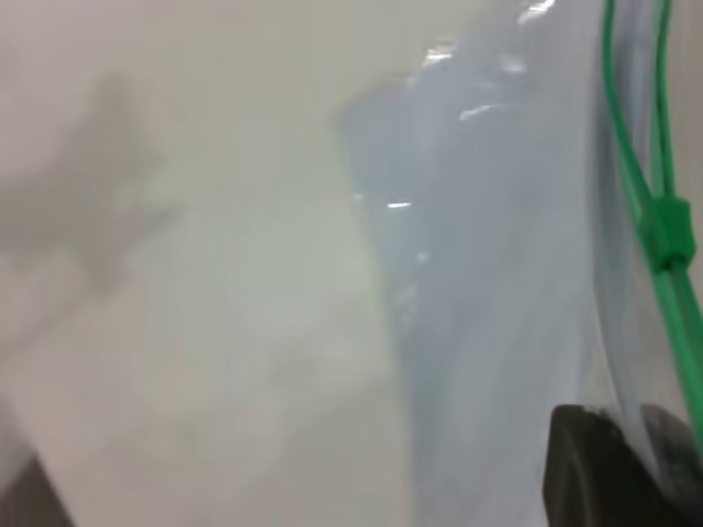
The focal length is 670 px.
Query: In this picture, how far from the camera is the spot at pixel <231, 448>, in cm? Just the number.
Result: 37.3
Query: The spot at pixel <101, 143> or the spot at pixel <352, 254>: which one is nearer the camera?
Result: spot at pixel <352, 254>
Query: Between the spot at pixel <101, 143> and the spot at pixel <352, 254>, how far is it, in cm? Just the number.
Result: 22.8
